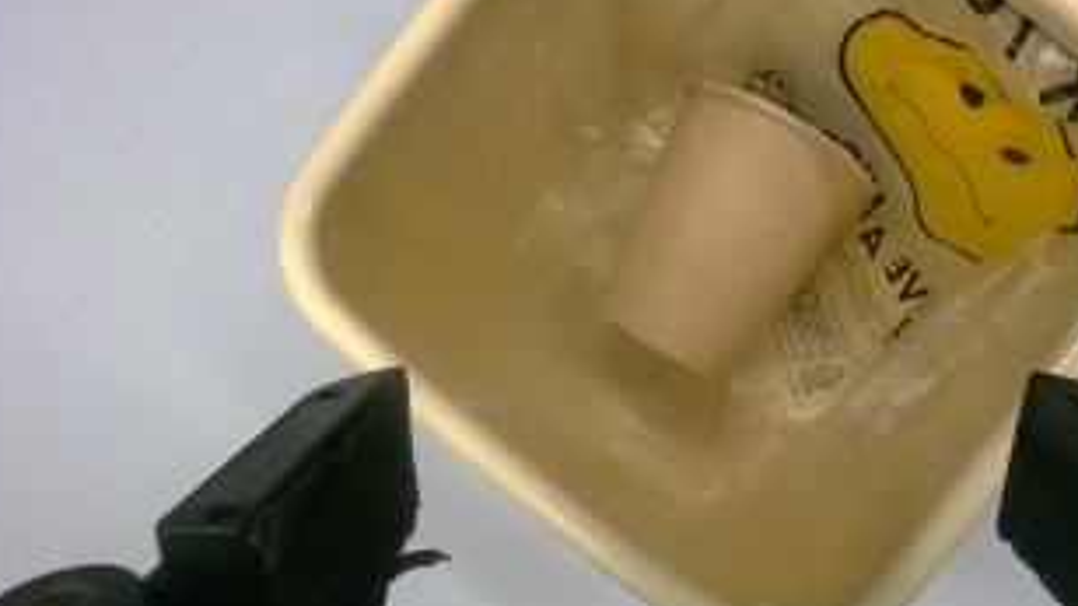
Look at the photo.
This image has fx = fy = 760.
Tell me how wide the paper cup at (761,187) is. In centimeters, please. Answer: Just about 5.6 centimeters.
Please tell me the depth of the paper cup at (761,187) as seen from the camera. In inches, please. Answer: It's about 9.2 inches away.
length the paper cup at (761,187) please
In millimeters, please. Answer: It's about 82 millimeters long.
